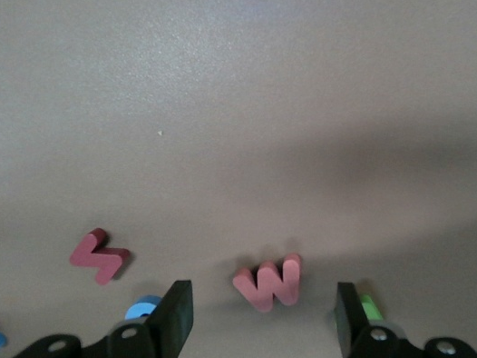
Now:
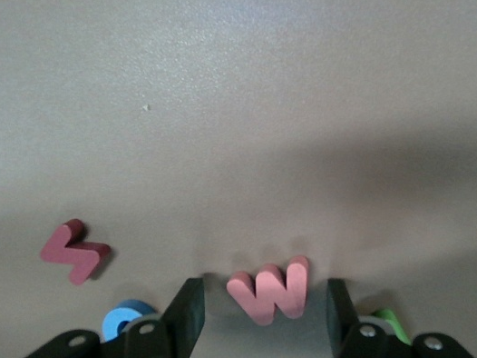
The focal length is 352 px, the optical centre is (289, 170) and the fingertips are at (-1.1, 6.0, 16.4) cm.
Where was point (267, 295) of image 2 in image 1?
[267, 287]
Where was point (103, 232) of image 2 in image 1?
[123, 238]
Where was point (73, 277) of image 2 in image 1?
[98, 278]
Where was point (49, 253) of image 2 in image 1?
[77, 258]
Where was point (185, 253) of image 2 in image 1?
[195, 254]
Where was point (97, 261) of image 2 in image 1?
[120, 264]
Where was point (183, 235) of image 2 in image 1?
[194, 239]
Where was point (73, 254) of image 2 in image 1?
[99, 259]
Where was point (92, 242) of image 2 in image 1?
[114, 247]
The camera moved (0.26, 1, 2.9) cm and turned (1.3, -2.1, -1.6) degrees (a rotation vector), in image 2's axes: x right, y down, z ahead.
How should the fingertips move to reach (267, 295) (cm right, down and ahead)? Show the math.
Same point in image 1: (267, 287)
Lens distortion: small
Without the rotation = (267, 287) rotated by (-1.3, 2.1, 1.6) degrees = (276, 295)
Shift in x = 276 - 267 = 9 px, too small to triangulate
Depth ~ 15.1 cm
Right of the camera = (x - centre x) * depth / focal length = (267 - 289) * 15.1 / 352 = -0.9 cm
Down from the camera = (y - centre y) * depth / focal length = (295 - 170) * 15.1 / 352 = 5.4 cm
From the fingertips = (right, down, depth) - fingertips = (-0.9, 5.4, 15.1) - (-1.1, 6.0, 16.4) = (0.2, -0.6, -1.3) cm
If I closed now, would that point be between the fingertips? yes
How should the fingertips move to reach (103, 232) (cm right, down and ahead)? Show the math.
Same point in image 1: (123, 238)
Lens distortion: small
Without the rotation = (123, 238) rotated by (-1.3, 2.1, 1.6) degrees = (136, 241)
Shift in x = 136 - 103 = 33 px
Pixels from centre = 136 - 289 = -153 px
Depth = (focal length * move right - pixels from centre * move ahead) / shift = (352 * 0.26 - (-153) * 2.9) / 33 = (91.52 - (-443.7)) / 33 = 535.22 / 33 = 16.2 cm
Right of the camera = (x - centre x) * depth / focal length = (103 - 289) * 16.2 / 352 = -8.6 cm
Down from the camera = (y - centre y) * depth / focal length = (232 - 170) * 16.2 / 352 = 2.9 cm
From the fingertips = (right, down, depth) - fingertips = (-8.6, 2.9, 16.2) - (-1.1, 6.0, 16.4) = (-7.5, -3.1, -0.2) cm
If I closed now, would that point be between the fingertips? no
